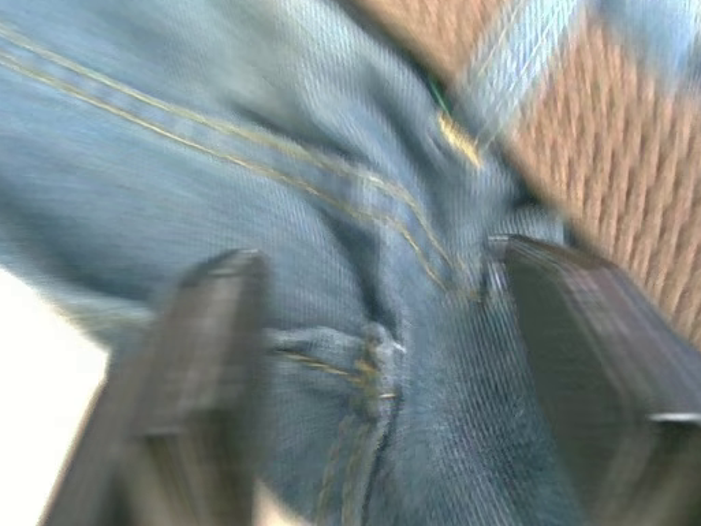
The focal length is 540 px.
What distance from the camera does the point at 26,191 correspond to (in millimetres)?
127

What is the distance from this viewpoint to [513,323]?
10.4 cm

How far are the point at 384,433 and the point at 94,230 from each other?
7.9 centimetres

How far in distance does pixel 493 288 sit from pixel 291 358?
0.141 feet

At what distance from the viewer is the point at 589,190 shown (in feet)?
0.34

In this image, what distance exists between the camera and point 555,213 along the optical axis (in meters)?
0.11

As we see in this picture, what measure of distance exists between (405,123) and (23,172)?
93 mm

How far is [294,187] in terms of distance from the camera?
0.405 feet

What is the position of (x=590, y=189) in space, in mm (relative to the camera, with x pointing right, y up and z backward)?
(47, 15, -105)

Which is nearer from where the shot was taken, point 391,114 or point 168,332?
point 168,332

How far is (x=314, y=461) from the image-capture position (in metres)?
0.10

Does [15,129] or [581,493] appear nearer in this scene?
[581,493]

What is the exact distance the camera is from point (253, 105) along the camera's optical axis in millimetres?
132

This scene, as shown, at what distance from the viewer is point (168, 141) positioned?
0.13m

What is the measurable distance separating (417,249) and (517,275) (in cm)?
2.5

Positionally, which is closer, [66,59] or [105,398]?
[105,398]

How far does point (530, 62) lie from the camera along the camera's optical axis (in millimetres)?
110

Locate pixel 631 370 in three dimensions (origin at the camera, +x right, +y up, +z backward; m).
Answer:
(0.033, -0.013, -0.064)

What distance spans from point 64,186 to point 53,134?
0.048 feet

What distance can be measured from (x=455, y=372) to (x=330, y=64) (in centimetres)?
7.6

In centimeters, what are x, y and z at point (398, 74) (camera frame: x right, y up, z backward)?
(1.1, 4.3, -12.0)
